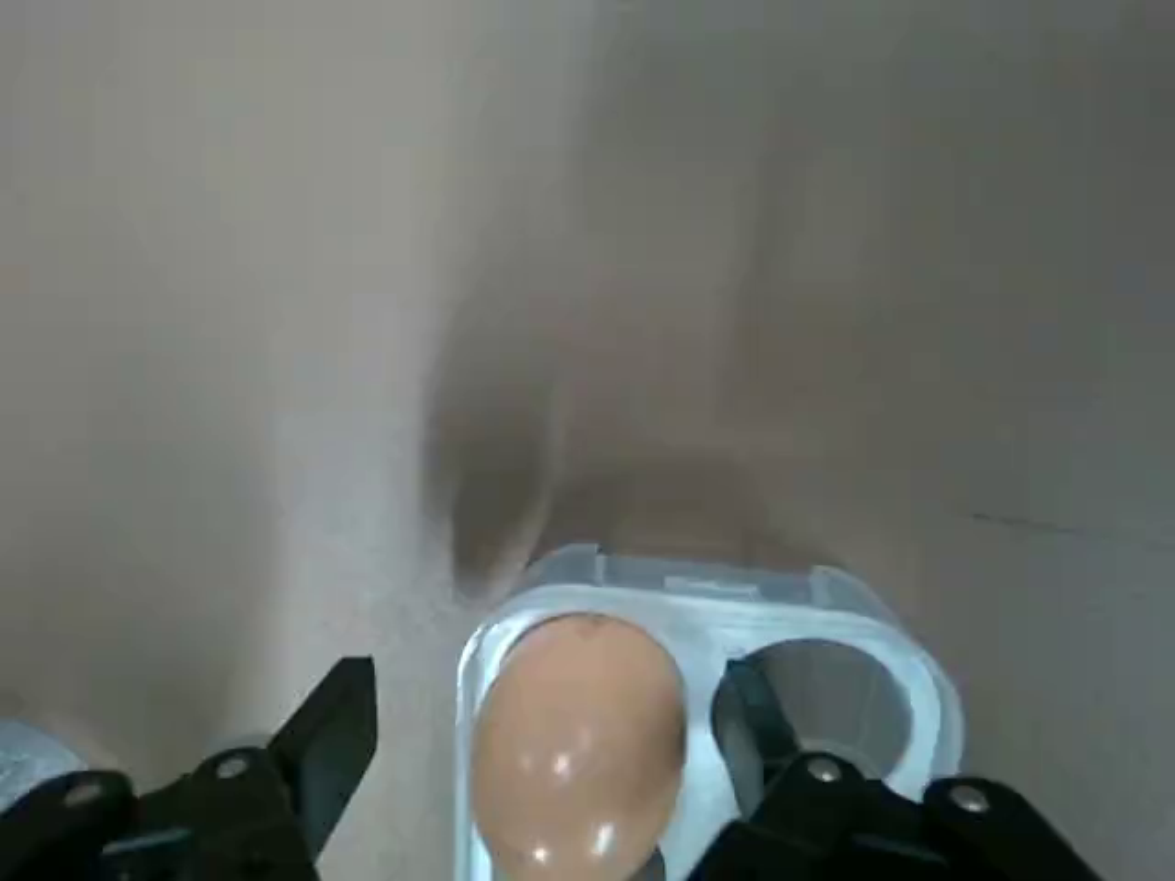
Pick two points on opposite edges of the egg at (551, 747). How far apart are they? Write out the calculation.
Physical span ≈ 3.9 cm
Edge pixels: (474, 747), (685, 747)
Span in the image = 685 - 474 = 211 px
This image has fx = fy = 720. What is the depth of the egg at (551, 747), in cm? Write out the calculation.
Depth = focal length × physical span / span in the image = 720 × 3.9 / 211 = 13.3 cm
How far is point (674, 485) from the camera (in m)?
0.172
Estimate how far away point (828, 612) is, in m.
0.142
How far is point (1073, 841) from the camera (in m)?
0.180
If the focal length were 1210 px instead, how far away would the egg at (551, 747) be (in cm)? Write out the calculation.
Depth = focal length × physical span / span in the image = 1210 × 3.9 / 211 = 22.4 cm
